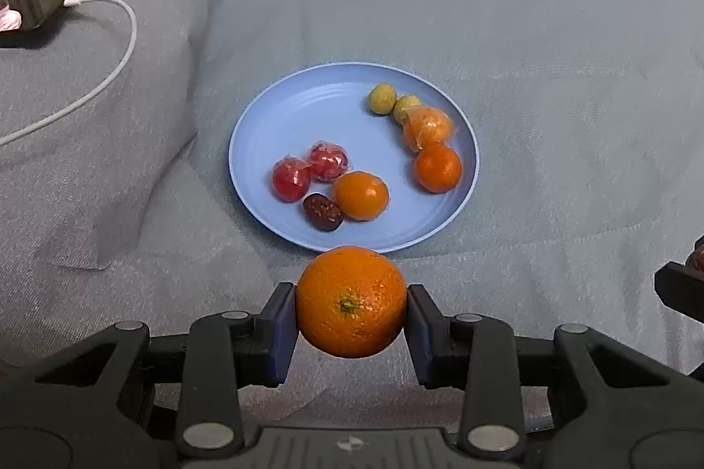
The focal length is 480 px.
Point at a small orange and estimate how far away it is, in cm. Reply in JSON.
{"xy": [352, 290], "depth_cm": 13.6}
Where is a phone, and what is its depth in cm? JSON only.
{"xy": [4, 14], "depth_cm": 27.0}
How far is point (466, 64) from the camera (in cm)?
48.5
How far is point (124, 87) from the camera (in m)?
0.30
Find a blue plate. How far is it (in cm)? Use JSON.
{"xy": [323, 102], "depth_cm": 43.8}
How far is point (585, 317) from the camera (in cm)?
31.7
